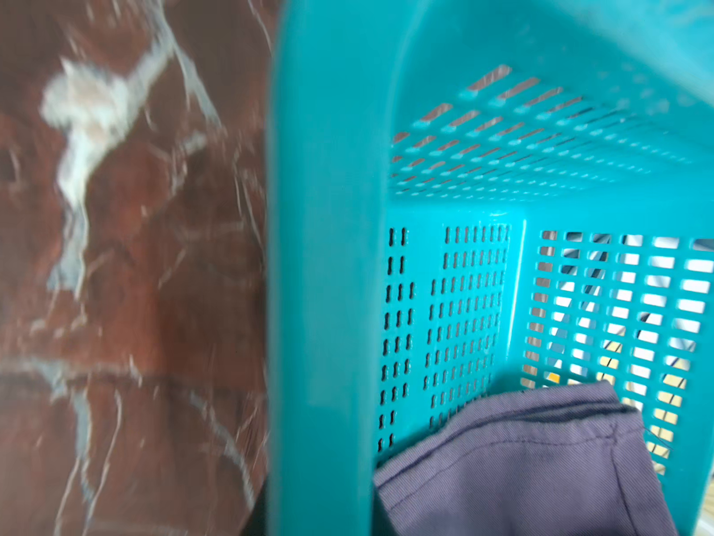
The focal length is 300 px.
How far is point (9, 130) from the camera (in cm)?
8.5
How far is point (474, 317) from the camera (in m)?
0.20
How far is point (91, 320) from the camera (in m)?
0.10
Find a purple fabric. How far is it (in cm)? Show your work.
Pixel: (538, 462)
Edges: (393, 458), (650, 458)
Apparent size = 650 - 393 = 257 px
True size ≈ 14.7 cm
Depth = focal length * true size / apparent size = 300 * 14.7 / 257 = 17.2 cm
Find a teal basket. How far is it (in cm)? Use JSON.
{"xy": [520, 255], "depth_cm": 22.0}
